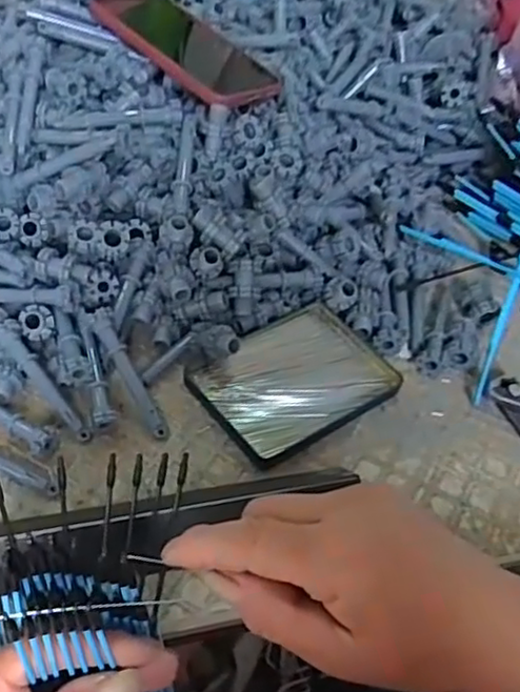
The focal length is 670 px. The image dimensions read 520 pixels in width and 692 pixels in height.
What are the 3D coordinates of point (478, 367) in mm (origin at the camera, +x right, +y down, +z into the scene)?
(155, 19, 511)

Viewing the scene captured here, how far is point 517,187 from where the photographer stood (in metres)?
0.615

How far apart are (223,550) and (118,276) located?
284 mm

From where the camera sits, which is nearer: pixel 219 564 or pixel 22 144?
pixel 219 564

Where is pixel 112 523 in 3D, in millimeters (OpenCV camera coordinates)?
(-84, 101, 363)

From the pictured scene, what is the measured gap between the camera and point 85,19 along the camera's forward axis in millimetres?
591

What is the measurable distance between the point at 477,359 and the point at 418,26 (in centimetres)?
38.5

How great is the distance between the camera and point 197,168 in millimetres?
529

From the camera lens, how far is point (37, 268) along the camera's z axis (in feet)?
1.536

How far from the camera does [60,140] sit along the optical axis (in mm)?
526

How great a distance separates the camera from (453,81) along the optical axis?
28.01 inches

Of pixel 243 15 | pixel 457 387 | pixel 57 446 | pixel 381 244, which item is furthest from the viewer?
pixel 243 15

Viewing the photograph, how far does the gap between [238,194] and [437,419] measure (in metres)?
0.228

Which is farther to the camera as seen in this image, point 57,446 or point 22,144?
point 22,144

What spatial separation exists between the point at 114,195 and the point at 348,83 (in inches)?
10.44

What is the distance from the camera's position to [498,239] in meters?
0.611

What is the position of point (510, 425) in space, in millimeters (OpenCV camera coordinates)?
(168, 58, 480)

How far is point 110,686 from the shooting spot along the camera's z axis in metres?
0.259

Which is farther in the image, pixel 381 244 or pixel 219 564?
pixel 381 244

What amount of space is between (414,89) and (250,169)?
9.68 inches

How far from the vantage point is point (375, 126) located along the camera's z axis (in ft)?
2.132

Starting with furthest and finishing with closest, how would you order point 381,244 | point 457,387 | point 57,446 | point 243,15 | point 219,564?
point 243,15 → point 381,244 → point 457,387 → point 57,446 → point 219,564

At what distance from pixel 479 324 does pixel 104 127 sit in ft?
1.044
